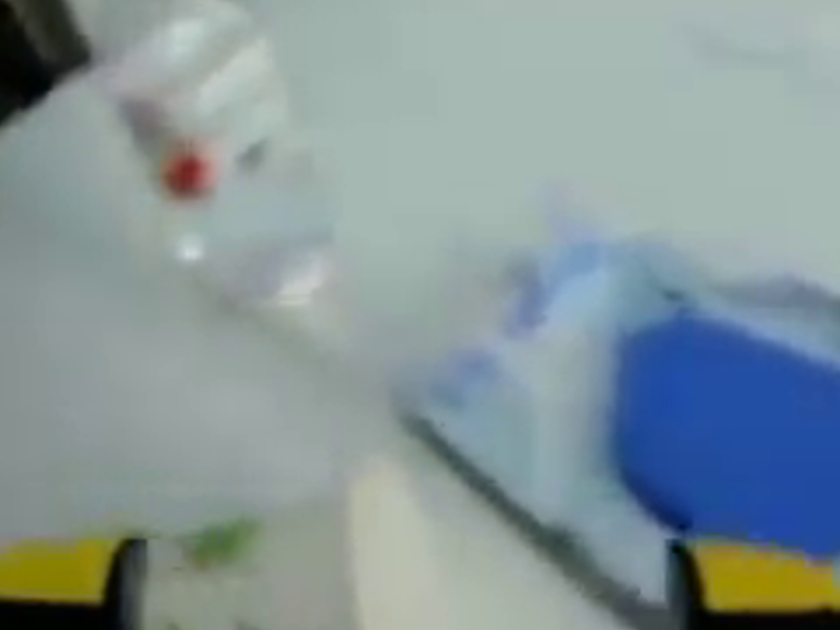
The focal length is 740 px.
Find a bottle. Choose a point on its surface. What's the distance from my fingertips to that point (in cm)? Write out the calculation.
Where the fingertips would meet: at (452, 521), depth ~ 12.8 cm
Bottle: at (190, 64), depth ~ 23.4 cm
Forward = object depth - fingertip depth = 23.4 - 12.8 = 10.6 cm
Right of the fingertips ~ -7.7 cm
Down from the fingertips ~ -10.6 cm
Distance = sqrt(forward**2 + right**2 + down**2) = sqrt(10.6**2 + (-7.7)**2 + (-10.6)**2) = 16.9 cm
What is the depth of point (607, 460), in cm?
20.6
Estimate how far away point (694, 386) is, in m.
0.21
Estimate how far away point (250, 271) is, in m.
0.29
